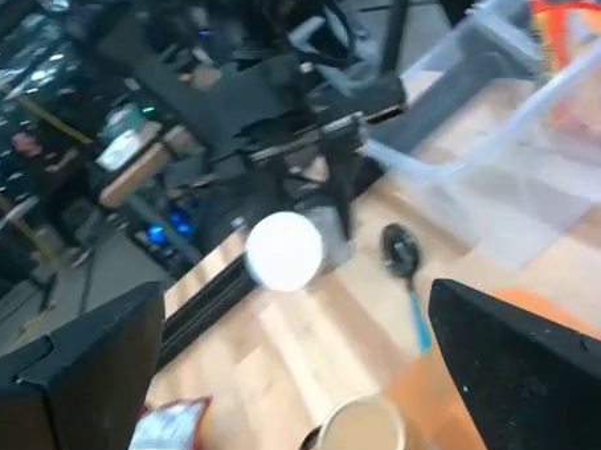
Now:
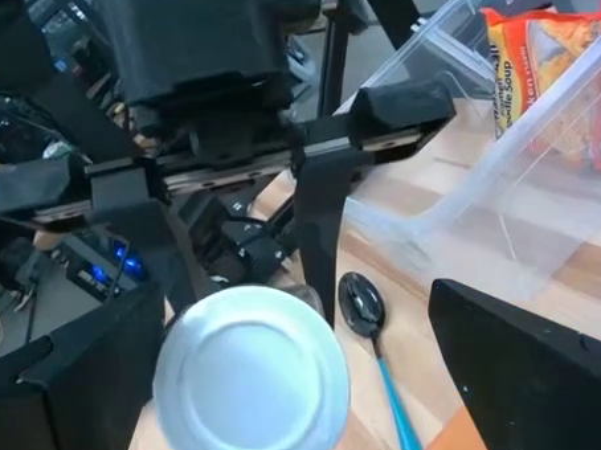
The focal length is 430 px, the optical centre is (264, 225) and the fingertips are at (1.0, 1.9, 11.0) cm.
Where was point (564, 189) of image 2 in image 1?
[587, 159]
